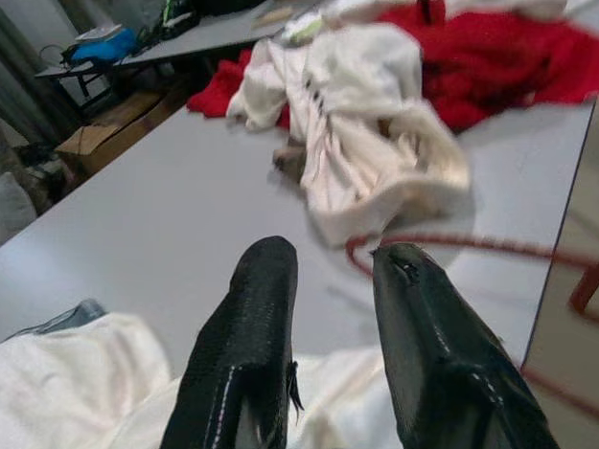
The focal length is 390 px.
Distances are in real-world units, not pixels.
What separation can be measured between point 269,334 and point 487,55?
0.457 meters

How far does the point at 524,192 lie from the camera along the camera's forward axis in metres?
0.326

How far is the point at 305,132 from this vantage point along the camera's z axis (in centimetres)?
48.7

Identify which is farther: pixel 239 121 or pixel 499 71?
pixel 239 121

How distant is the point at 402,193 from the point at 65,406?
31.4 cm

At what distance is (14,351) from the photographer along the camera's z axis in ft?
1.064

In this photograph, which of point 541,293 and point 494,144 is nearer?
point 541,293

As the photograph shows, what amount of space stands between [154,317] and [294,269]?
0.323m

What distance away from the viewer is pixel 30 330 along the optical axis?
414 millimetres

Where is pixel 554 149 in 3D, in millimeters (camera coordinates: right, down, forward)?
(232, -68, 352)

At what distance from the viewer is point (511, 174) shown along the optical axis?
347mm

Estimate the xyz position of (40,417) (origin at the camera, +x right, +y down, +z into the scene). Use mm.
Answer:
(-192, 143, 285)

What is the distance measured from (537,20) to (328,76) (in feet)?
0.886

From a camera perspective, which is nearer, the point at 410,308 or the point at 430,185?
the point at 410,308

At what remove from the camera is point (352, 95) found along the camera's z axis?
448mm

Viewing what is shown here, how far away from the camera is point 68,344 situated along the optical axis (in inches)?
13.19

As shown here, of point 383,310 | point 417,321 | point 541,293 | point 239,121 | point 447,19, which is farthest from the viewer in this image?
point 239,121

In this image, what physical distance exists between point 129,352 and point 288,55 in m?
0.474

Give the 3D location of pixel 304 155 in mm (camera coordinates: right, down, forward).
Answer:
(5, -79, 453)

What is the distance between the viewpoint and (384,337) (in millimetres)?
89

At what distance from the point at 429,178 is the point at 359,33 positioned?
0.255 meters

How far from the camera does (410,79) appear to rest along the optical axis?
419 millimetres

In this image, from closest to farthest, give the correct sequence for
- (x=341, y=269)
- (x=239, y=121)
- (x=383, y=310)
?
(x=383, y=310) < (x=341, y=269) < (x=239, y=121)
